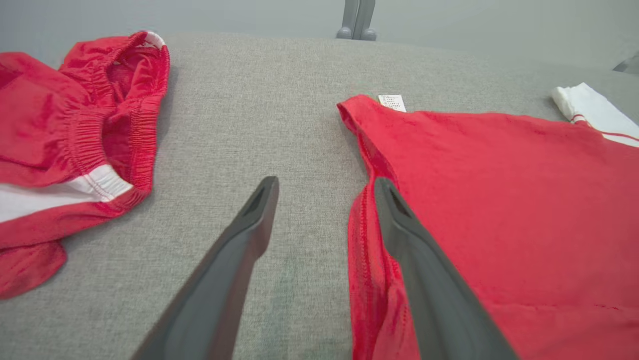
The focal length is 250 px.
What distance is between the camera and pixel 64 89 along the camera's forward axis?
7.24 inches

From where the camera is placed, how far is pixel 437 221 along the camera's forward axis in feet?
0.61

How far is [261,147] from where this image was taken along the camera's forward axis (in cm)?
20.9

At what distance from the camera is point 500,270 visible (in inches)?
6.75

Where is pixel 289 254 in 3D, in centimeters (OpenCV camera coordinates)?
(-2.0, 5.5, 16.5)

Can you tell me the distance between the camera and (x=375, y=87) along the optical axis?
0.27 metres

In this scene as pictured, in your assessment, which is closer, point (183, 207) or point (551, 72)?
point (183, 207)

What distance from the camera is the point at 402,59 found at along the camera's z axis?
12.47 inches

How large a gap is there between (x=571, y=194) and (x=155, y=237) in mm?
346

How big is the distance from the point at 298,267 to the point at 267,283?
0.073 feet

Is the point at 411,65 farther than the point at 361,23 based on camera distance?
No

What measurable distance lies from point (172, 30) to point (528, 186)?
750mm

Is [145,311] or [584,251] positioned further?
[584,251]

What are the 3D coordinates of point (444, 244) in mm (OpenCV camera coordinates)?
(92, 53, 177)

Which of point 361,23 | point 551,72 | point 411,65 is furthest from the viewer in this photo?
point 361,23

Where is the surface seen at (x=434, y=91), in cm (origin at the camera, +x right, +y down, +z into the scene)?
(13.2, -9.3, 27.6)

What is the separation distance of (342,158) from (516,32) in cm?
79.0

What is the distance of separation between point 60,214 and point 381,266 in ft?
0.65

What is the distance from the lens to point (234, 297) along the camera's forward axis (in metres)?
0.07

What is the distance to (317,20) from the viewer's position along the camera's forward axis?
0.60m

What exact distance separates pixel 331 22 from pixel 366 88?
1.467ft

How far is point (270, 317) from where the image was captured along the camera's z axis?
14.7cm

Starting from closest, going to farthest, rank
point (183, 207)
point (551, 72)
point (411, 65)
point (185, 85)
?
point (183, 207) → point (185, 85) → point (411, 65) → point (551, 72)
